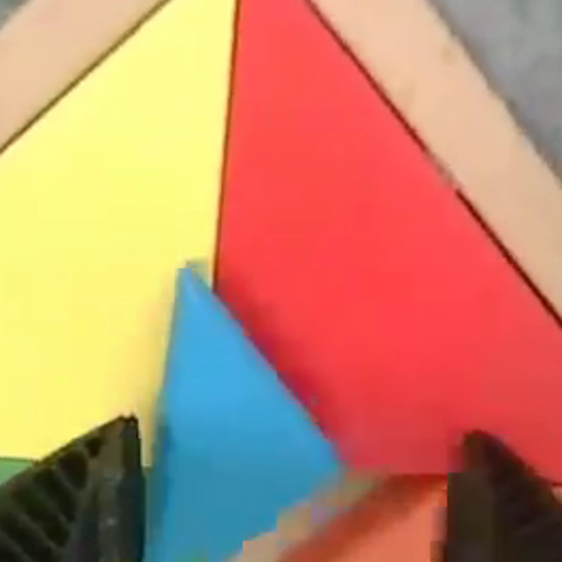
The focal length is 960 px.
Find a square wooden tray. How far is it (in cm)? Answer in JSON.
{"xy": [548, 243], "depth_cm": 13.2}
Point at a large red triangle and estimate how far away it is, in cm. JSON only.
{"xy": [377, 262], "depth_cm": 13.2}
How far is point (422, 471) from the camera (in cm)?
14.7
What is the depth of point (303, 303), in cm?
13.5
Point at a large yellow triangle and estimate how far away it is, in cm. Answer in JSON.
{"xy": [20, 282], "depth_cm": 13.4}
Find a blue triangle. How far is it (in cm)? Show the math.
Pixel: (220, 433)
Edge pixels: (157, 438), (344, 466)
Span in pixels = √((344 - 157)² + (466 - 438)²) = 189 px
True span ≈ 2.7 cm
Depth = focal length × true span / span in pixels = 960 × 2.7 / 189 = 13.7 cm
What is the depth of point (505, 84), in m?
0.131
